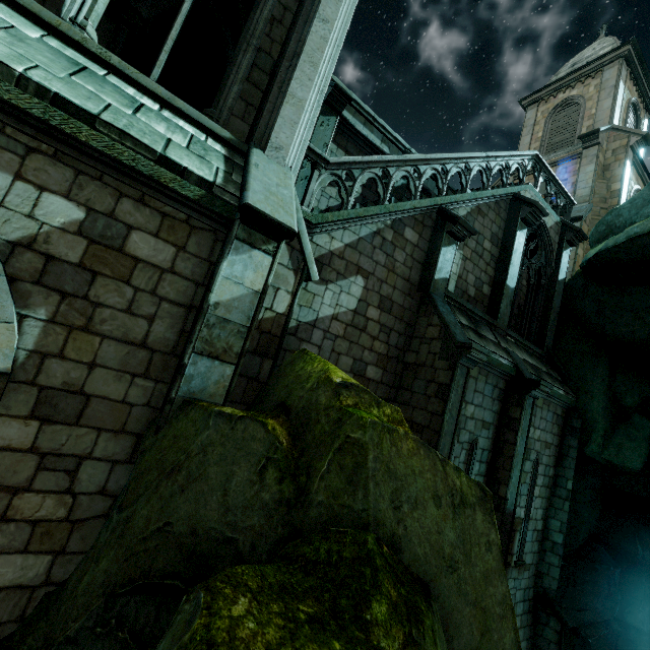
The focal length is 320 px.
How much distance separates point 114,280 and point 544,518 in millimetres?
13309

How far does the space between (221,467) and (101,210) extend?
3.13 m

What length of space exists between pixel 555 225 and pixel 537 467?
865 centimetres

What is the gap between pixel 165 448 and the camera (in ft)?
11.2

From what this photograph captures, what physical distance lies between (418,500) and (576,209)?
18690 mm

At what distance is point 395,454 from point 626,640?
20.4 meters

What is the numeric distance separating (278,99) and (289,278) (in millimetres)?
2917

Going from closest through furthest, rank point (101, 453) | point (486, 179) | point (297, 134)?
point (101, 453) < point (297, 134) < point (486, 179)

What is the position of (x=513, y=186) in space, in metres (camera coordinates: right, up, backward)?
(6.39, 4.71, -11.03)

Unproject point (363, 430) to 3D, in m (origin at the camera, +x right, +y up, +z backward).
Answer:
(0.35, -0.98, -3.02)

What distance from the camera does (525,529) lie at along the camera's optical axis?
32.0 feet

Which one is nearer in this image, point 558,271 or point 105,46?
point 105,46

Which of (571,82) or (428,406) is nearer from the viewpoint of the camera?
(428,406)

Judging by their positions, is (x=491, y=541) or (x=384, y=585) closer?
(x=384, y=585)

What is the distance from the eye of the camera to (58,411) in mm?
3506

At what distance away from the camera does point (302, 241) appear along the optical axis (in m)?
5.78

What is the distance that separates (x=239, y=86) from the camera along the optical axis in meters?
5.09

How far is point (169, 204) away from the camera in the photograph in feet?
13.2

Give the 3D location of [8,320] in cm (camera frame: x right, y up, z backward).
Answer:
(-314, 5, -322)

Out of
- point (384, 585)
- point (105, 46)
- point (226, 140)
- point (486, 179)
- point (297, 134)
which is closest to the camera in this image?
point (384, 585)

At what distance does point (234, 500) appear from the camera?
2.85 metres

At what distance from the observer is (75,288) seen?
357 cm

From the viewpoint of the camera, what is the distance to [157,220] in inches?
157
